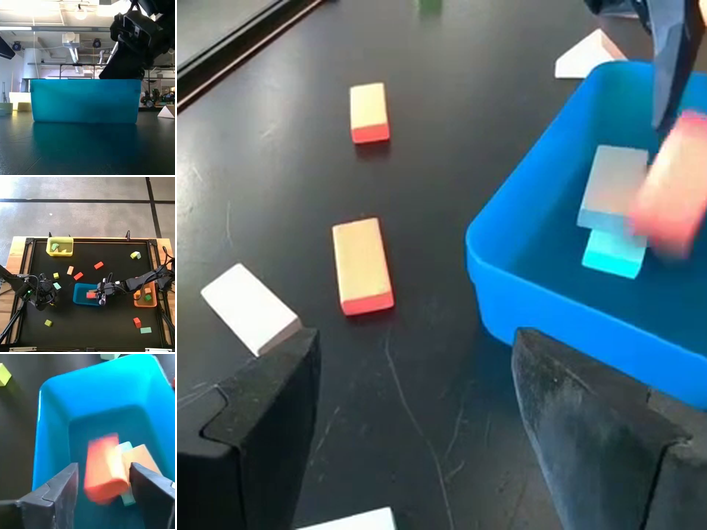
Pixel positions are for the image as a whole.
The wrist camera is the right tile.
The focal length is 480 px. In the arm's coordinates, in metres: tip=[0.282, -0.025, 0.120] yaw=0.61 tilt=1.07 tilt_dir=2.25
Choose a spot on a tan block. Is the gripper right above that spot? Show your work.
Tan block: at (616, 186)
Spot straight below the gripper: (440, 506)
Error right in the picture ≈ 0.111 m
Error up in the picture ≈ 0.150 m
Picture right, in the arm's axes = (cos(yaw), sin(yaw)) = (cos(0.61), sin(0.61)) = (0.820, 0.573)
Picture up, in the arm's axes = (-sin(yaw), cos(yaw)) = (-0.573, 0.820)
Move = error right × picture right + error up × picture up = 0.111 × (0.820, 0.573) + 0.150 × (-0.573, 0.820) = (0.005, 0.187) m
Target = tip + move = (0.282, -0.025) + (0.005, 0.187) = (0.287, 0.162) m
Length of the move = √(0.005² + 0.187²) = 0.187 m
Lined up (within 0.02 m)? 0.187 ≥ 0.02, so no
